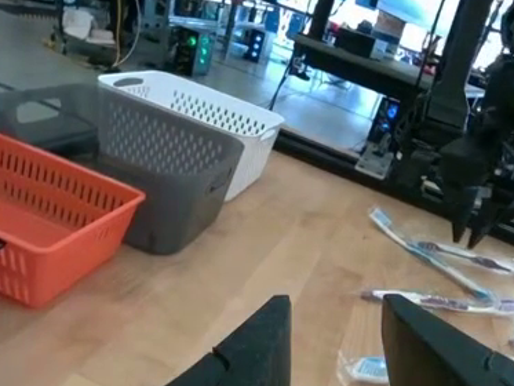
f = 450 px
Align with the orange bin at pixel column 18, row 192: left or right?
Left!
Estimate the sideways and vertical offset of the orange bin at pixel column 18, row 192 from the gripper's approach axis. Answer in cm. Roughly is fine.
Go 24 centimetres left and 4 centimetres down.
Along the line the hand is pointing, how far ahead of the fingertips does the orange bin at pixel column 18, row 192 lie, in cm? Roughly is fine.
I'd say 26 centimetres.
